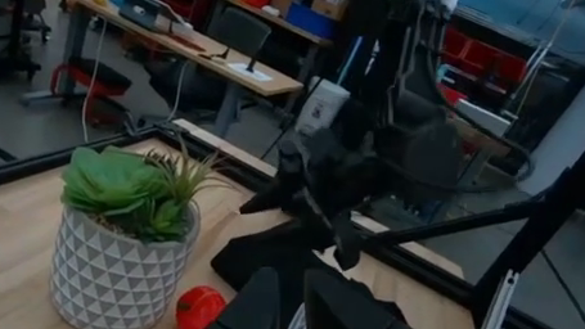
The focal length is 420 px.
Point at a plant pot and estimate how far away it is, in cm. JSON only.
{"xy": [117, 274], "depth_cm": 38.0}
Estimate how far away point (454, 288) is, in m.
0.814
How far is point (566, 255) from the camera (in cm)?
418.8
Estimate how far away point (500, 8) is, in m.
4.291
